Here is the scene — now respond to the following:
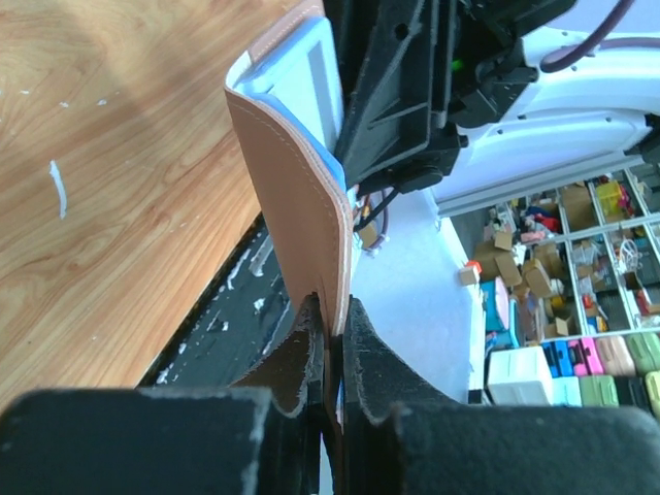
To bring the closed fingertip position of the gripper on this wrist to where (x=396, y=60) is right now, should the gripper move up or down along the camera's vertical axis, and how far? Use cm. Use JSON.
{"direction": "up", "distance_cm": 10.8}

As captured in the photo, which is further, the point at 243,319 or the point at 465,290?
the point at 465,290

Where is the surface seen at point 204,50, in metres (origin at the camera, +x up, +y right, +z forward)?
(0.171, -0.109, 0.388)

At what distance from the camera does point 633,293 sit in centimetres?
422.6

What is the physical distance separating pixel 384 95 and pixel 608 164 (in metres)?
0.628

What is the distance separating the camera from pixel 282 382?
3.11 inches

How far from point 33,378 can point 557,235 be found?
214.79 inches

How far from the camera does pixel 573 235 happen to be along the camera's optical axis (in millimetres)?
4834

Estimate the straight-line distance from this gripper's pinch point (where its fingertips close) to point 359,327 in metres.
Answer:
0.039

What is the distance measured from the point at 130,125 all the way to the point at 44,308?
13.6 centimetres

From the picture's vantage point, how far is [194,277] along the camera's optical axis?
320 millimetres

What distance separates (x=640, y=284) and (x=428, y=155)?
15.829 feet

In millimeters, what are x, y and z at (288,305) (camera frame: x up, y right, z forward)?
(-52, -37, 397)

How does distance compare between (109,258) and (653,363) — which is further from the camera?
(653,363)

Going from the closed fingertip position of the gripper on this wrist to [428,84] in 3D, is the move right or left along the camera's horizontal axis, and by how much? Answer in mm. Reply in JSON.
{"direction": "right", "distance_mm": 50}

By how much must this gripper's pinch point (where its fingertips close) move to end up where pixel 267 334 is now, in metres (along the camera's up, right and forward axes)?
(-0.053, -0.053, 0.221)

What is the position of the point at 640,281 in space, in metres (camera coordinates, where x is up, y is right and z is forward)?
(-0.328, 3.043, 4.255)

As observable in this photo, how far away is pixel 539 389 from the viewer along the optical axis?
3.632 m

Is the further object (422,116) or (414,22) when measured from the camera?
(422,116)

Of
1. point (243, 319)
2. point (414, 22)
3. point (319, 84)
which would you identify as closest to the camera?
point (319, 84)

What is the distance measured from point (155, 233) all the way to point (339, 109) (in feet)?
0.544

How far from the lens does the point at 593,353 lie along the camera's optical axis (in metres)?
3.945

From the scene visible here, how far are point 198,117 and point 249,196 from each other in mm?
77

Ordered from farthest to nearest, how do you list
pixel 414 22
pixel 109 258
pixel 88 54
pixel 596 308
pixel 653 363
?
1. pixel 596 308
2. pixel 653 363
3. pixel 88 54
4. pixel 109 258
5. pixel 414 22

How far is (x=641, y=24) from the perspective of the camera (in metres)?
0.590

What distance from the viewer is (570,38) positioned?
356mm

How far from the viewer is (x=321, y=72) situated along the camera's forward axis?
0.583 feet
